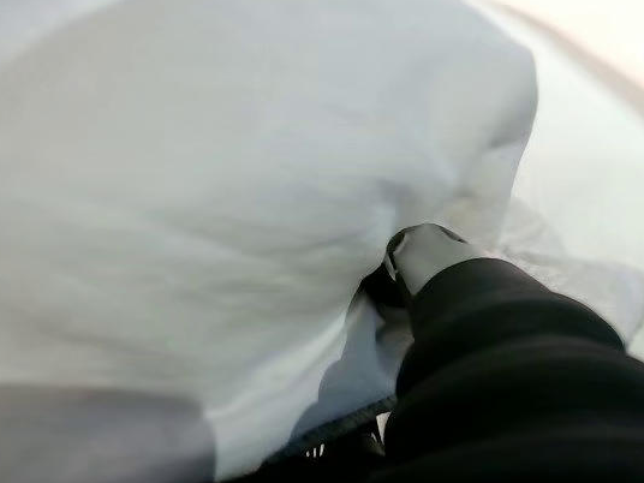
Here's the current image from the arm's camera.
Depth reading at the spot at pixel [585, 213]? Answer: 10.5 inches
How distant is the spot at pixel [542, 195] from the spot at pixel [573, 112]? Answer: 2.2 inches
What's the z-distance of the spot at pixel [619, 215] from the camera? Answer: 10.8 inches
